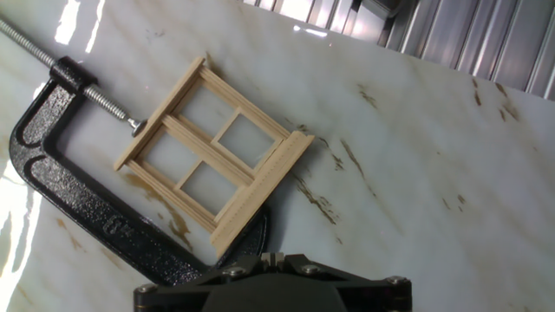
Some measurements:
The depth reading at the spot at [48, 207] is 16.9 in.
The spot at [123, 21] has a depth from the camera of 16.6 in.
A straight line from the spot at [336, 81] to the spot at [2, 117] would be 14.4 in long.
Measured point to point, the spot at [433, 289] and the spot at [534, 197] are 5.8 in apart.
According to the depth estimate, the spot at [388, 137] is 16.6 in from the camera.
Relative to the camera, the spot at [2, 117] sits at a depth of 16.8 in.
